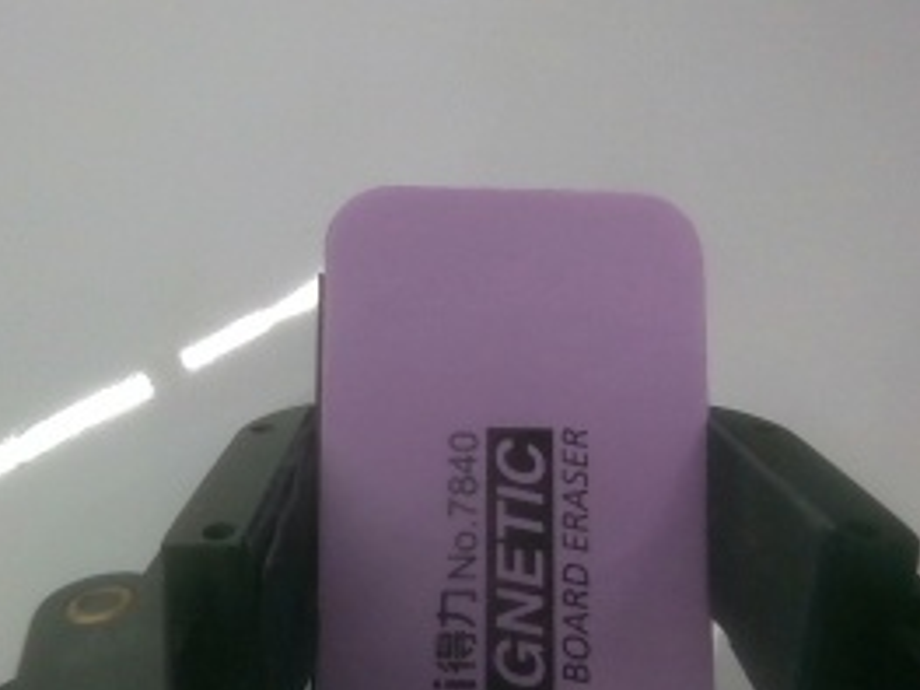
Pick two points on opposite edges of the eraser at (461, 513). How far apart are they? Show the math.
Actual size ≈ 4.6 cm
Opposite edges: (323, 513), (704, 513)
Size in the image = 704 - 323 = 381 px
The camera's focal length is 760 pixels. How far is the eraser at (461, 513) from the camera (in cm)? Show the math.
Depth = focal length × actual size / size in the image = 760 × 4.6 / 381 = 9.2 cm
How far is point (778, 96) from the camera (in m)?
0.22
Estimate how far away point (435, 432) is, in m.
0.09
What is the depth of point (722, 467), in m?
0.09
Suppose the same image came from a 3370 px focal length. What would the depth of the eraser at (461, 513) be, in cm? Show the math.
Depth = focal length × actual size / size in the image = 3370 × 4.6 / 381 = 40.7 cm
